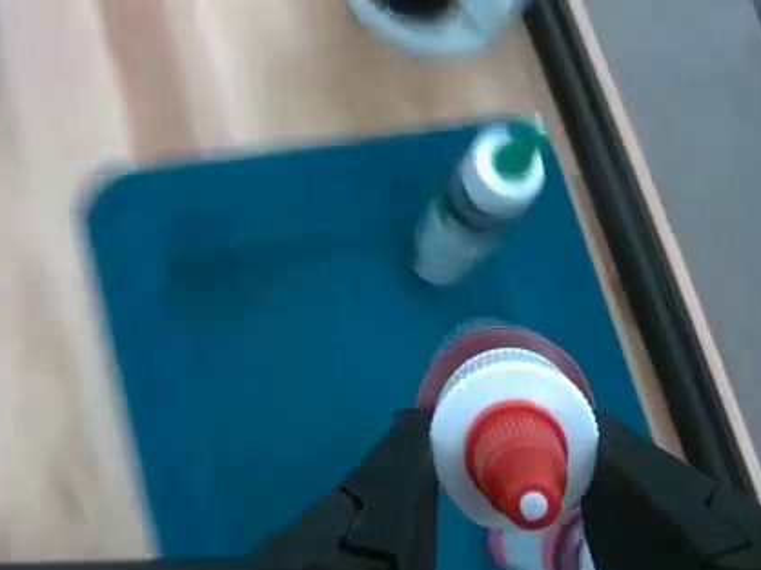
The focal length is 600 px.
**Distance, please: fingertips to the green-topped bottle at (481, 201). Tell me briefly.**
136 millimeters, roughly.

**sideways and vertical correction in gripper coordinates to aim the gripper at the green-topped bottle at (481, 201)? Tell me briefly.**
Shift 1 millimeter right and 22 millimeters up.

